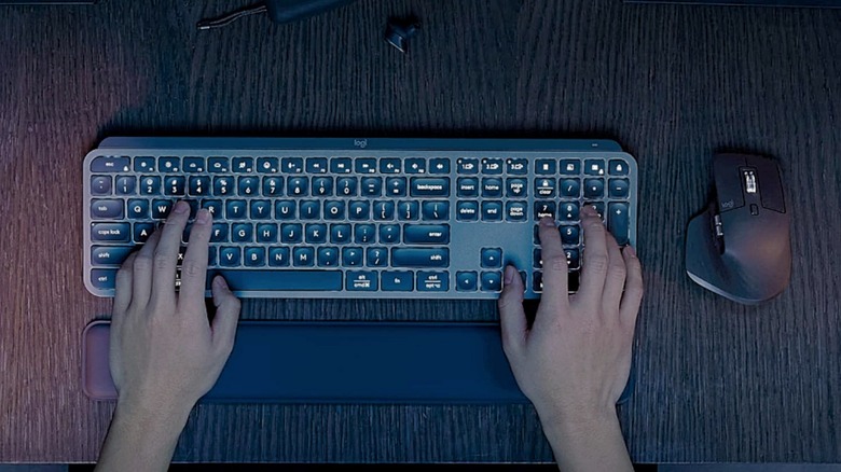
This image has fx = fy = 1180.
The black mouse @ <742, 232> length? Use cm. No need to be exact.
Maybe 11 cm.

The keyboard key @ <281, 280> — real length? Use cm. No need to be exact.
Approximately 10 cm.

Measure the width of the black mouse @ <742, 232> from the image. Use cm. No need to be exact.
Maybe 8 cm.

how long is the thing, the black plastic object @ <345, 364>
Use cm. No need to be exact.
Around 43 cm long.

